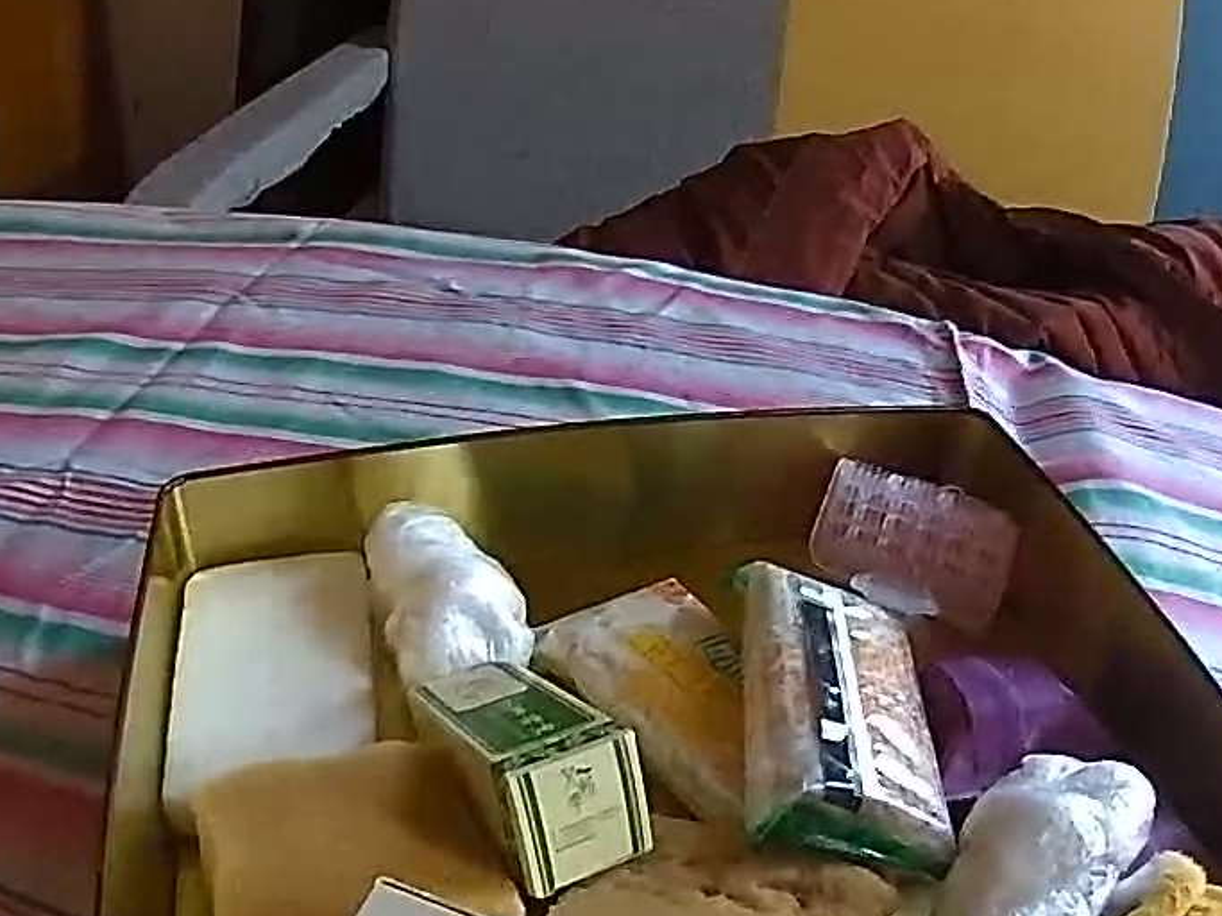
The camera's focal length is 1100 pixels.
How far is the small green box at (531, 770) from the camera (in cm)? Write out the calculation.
True size ≈ 3.4 cm
Edges: (480, 803), (612, 719)
Apparent size = √((612 − 480)² + (803 − 719)²) = 156 px
Distance = focal length × true size ÷ apparent size = 1100 × 3.4 ÷ 156 = 24.0 cm
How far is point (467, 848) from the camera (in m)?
0.239
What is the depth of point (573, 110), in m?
0.968
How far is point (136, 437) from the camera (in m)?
0.437
